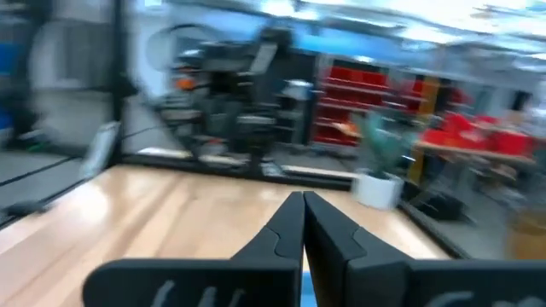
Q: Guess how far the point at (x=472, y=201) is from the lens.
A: Roughly 341 cm.
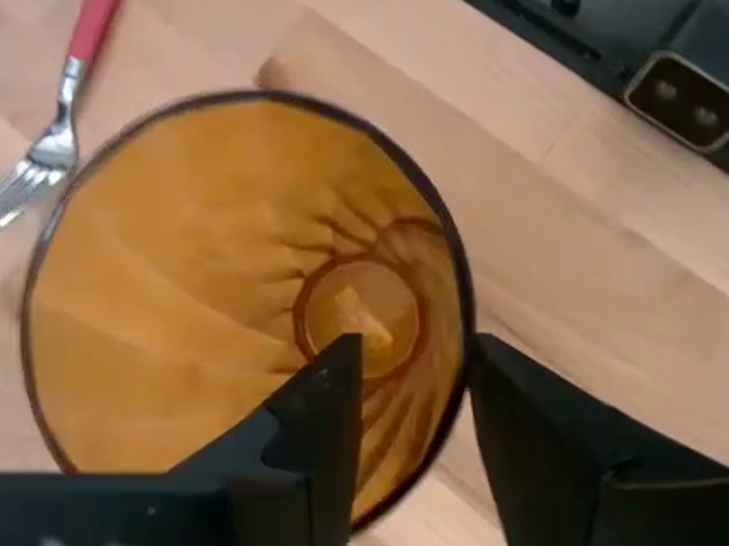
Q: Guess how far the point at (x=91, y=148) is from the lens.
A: Roughly 28 cm.
